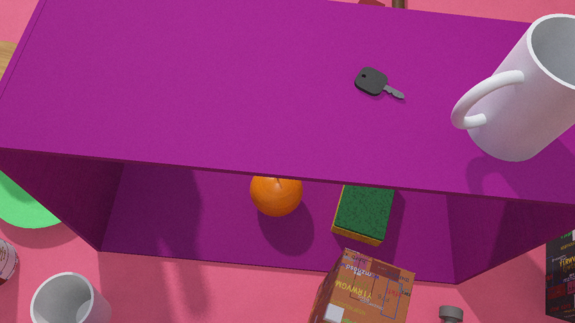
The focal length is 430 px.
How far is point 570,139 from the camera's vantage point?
0.371 metres

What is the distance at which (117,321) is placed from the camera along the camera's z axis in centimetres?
55.8

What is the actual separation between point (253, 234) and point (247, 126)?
297 millimetres

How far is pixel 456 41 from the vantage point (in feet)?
1.358

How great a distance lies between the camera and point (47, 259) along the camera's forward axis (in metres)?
0.587

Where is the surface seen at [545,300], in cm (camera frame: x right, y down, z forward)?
(36.7, 19.7, 61.0)

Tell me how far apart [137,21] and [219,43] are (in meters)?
0.080

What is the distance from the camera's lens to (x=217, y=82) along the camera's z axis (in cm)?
37.1

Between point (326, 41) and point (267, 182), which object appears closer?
point (326, 41)

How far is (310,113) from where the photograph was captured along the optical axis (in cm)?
36.4

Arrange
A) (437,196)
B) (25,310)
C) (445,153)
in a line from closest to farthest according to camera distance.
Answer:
(445,153) → (25,310) → (437,196)

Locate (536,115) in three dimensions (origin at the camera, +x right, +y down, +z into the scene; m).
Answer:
(0.175, -0.033, 0.302)

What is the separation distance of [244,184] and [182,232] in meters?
0.115

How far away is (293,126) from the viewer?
357 mm

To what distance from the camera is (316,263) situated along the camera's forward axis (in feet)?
1.986

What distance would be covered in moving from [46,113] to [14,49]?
325 millimetres

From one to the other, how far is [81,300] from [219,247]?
187mm

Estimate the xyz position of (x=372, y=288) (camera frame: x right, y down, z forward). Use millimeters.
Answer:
(81, 121, 410)

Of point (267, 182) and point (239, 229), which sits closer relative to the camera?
point (267, 182)

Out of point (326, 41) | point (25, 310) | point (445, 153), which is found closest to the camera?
point (445, 153)

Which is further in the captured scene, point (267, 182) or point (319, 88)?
point (267, 182)

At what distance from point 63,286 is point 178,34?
329 millimetres

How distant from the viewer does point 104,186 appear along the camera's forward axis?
22.95 inches
